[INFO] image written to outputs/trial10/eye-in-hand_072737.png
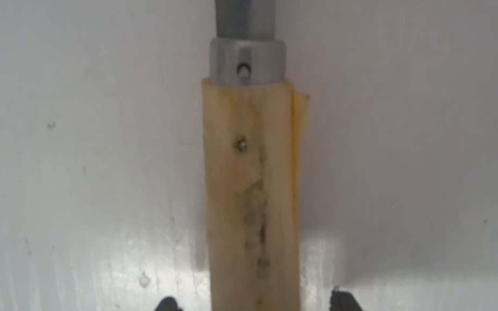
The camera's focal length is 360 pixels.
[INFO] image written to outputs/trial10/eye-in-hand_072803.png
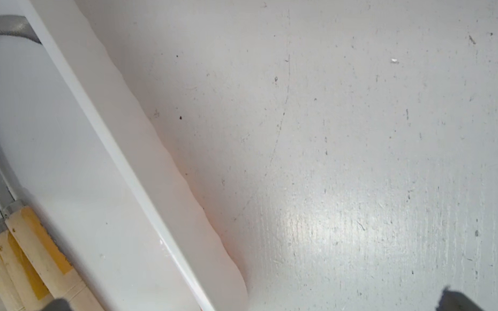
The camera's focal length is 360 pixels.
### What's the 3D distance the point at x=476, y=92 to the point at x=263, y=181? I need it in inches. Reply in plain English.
The distance is about 5.3 inches.

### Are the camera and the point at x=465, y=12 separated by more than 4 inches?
Yes

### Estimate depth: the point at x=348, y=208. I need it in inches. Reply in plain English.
Close to 9.6 inches.

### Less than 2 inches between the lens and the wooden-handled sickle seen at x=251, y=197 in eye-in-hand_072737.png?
No

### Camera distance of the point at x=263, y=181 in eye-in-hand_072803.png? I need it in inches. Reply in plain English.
It's 9.9 inches away.

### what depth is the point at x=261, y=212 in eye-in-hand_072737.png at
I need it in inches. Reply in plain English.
It's 3.4 inches away.

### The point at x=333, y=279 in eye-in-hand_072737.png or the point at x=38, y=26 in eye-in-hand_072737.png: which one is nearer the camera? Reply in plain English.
The closer one is the point at x=38, y=26 in eye-in-hand_072737.png.

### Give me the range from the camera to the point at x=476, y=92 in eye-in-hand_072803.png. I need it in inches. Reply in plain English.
8.3 inches.

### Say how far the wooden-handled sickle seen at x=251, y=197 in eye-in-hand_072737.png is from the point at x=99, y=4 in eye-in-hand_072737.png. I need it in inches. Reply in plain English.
Just about 2.3 inches.

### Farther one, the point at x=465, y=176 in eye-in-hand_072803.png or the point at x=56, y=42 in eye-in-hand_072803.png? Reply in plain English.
The point at x=465, y=176 in eye-in-hand_072803.png is the more distant one.

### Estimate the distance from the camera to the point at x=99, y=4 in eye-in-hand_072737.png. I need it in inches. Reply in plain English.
Depth: 3.3 inches.

